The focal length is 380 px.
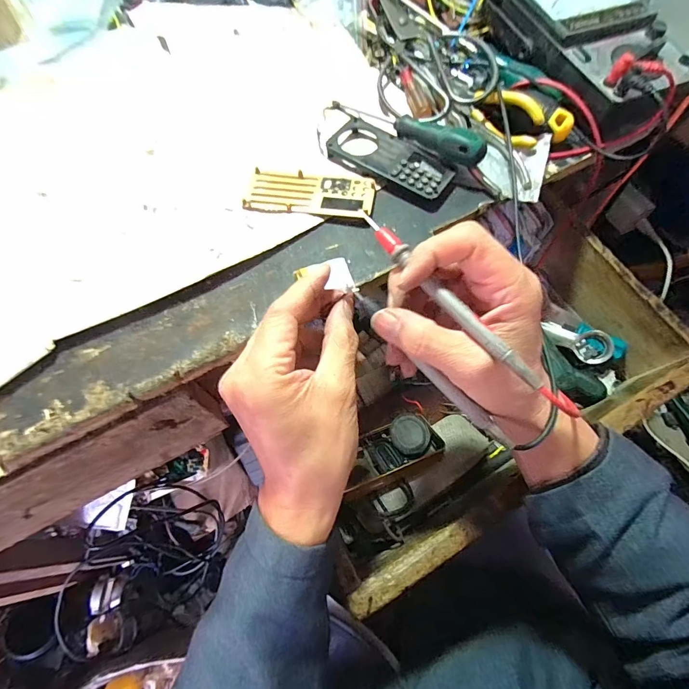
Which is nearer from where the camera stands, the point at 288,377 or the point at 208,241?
the point at 288,377

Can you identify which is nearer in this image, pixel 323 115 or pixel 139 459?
pixel 323 115

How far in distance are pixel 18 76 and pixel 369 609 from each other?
55.9cm

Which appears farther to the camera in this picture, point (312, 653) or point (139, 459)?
point (139, 459)

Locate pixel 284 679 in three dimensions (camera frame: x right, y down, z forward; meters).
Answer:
(-0.036, 0.204, 0.231)

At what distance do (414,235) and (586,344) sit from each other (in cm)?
25.2

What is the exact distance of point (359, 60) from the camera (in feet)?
1.21

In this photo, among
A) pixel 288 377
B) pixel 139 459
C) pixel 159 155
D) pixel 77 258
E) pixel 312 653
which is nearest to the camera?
pixel 288 377

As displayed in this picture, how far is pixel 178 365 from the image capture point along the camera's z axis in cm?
25.5

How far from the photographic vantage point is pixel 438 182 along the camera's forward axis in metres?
0.31

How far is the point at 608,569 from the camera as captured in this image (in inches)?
10.15

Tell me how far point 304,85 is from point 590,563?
46.1cm

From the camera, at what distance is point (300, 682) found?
237mm

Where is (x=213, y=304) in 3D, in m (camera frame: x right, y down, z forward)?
(-0.095, -0.029, 0.274)

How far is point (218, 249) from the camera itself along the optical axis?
29.2 cm

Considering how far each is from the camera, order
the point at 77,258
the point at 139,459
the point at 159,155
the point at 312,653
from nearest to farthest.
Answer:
the point at 312,653 < the point at 77,258 < the point at 159,155 < the point at 139,459

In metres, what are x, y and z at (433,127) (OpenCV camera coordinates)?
(0.073, -0.177, 0.310)

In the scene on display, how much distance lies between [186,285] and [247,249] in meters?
0.05

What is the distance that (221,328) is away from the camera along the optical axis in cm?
26.6

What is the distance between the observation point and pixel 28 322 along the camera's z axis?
10.33 inches

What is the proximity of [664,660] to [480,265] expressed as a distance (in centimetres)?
30.1

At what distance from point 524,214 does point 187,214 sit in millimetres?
357

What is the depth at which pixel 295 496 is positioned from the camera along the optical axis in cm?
21.8
